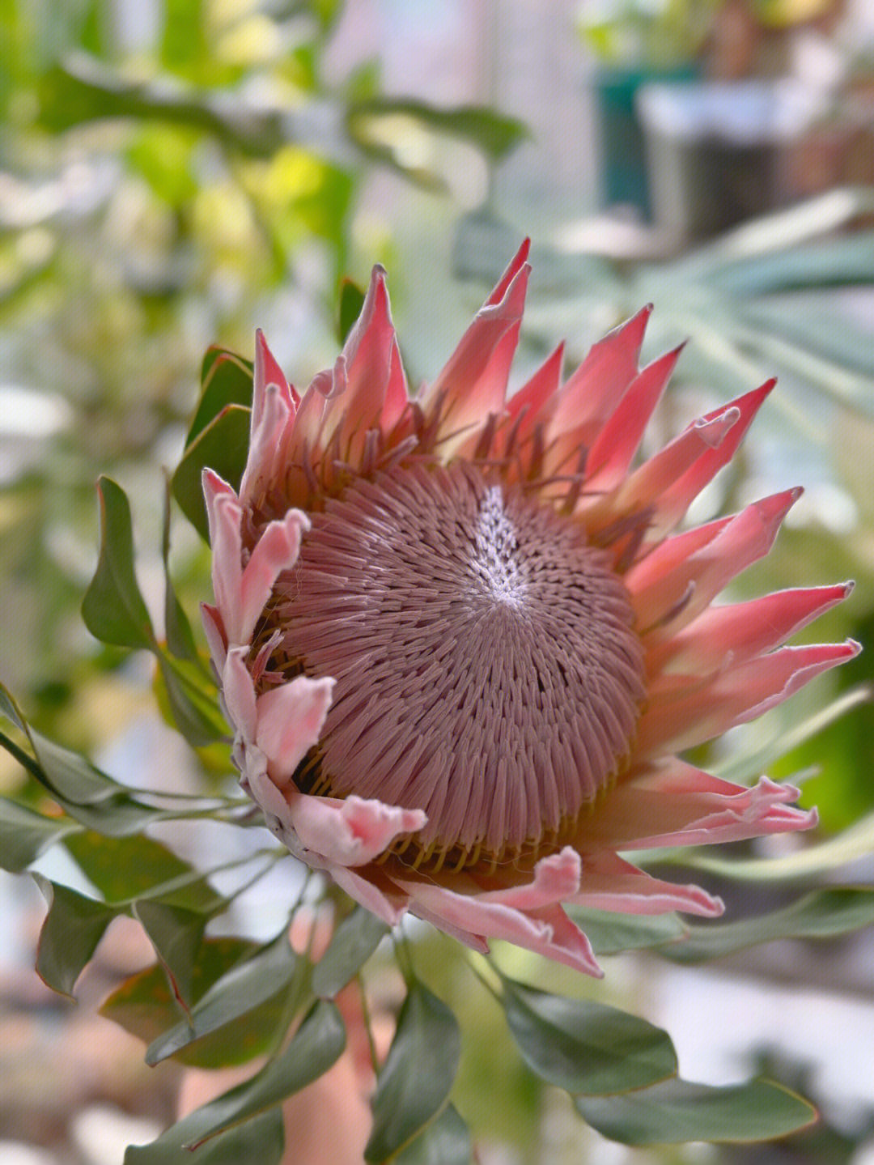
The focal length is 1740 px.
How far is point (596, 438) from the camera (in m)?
0.505
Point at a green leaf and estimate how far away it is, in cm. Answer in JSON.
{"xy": [697, 1112], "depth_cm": 47.4}
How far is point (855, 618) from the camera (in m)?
0.830
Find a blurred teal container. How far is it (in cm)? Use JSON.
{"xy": [626, 132], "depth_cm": 128.7}
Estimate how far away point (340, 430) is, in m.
0.485
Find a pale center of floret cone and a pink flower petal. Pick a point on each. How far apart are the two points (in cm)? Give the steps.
Pale center of floret cone: at (462, 661), depth ~ 46.1 cm
Pink flower petal: at (689, 811), depth ~ 46.8 cm
Offset across the image ~ 7.4 cm
Depth offset = 46.8 - 46.1 = 0.7 cm
Total distance = sqrt(offset across the image**2 + depth offset**2) = sqrt(7.4**2 + 0.7**2) = 7.4 cm
